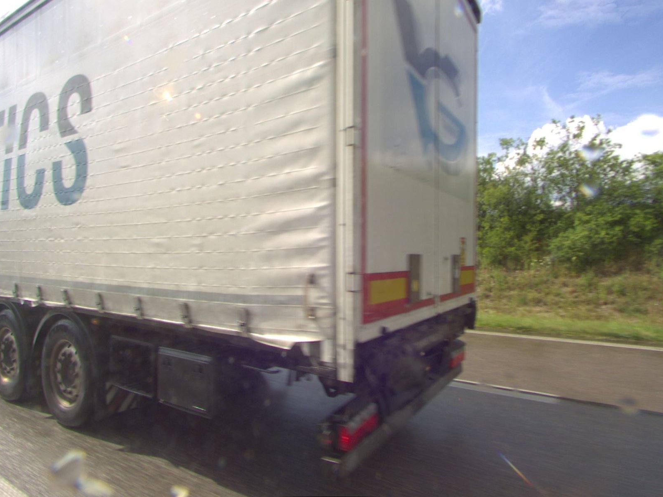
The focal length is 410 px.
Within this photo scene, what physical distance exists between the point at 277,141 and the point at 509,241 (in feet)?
51.4

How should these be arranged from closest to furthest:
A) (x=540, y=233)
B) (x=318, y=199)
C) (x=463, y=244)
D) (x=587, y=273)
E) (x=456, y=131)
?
(x=318, y=199)
(x=456, y=131)
(x=463, y=244)
(x=587, y=273)
(x=540, y=233)

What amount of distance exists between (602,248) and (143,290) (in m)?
14.8

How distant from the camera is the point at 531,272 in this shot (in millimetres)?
14429

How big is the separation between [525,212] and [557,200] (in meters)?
1.66

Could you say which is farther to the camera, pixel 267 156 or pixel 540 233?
pixel 540 233

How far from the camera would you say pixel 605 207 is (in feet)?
46.5

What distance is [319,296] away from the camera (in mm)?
2078

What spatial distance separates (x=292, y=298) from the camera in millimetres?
2171

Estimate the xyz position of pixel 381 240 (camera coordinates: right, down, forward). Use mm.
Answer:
(234, -36, 1911)

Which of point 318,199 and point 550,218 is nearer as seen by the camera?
point 318,199

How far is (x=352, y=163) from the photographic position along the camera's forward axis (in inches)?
80.0

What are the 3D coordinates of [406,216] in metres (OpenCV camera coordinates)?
(0.37, -0.15, 2.02)

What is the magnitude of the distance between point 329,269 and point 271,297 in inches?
14.1

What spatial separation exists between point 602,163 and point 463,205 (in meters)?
15.7

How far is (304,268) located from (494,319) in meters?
2.32

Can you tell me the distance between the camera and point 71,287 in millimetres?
3452

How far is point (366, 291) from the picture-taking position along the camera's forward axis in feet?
6.41

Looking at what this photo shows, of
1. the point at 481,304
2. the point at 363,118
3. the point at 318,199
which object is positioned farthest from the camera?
the point at 481,304

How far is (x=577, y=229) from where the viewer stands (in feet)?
48.6

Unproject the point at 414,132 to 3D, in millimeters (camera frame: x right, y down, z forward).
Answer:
(410, -554, 2038)

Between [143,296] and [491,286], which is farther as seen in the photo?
[491,286]

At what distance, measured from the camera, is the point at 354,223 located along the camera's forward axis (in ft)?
6.62
